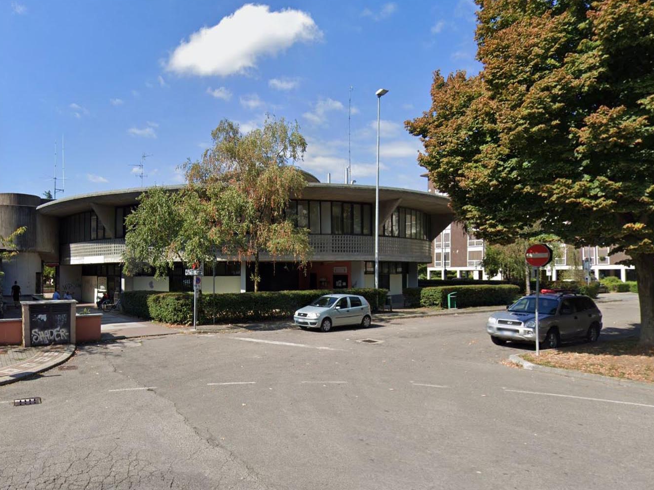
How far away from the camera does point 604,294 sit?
48.8m

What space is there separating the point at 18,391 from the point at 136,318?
14.5m

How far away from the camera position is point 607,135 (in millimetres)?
8808

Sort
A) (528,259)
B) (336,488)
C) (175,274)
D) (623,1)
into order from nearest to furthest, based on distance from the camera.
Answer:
(336,488)
(623,1)
(528,259)
(175,274)

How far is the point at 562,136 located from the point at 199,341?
40.0ft

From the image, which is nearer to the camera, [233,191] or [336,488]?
[336,488]

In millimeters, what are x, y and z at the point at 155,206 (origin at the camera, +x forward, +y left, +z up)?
(19816, 7270, 1644)

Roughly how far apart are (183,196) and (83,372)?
12.0 m

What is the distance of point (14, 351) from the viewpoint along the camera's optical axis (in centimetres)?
1253

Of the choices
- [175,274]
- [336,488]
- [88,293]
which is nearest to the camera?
[336,488]

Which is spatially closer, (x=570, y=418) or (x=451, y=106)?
(x=570, y=418)

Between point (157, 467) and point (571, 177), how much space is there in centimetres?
944

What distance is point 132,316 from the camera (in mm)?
23769

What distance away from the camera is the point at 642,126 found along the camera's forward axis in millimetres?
8825

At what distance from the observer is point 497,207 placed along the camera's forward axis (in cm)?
1186

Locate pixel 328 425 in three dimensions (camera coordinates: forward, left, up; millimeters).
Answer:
(6430, -19, -2461)

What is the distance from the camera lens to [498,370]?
11.1 meters

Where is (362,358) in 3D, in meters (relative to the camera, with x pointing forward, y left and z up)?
(12.48, -0.94, -3.00)

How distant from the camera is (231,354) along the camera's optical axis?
12960 mm

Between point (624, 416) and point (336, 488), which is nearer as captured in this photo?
point (336, 488)

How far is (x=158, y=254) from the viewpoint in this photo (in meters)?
19.6

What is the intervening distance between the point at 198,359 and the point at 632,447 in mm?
9488

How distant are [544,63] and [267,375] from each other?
8.86 meters
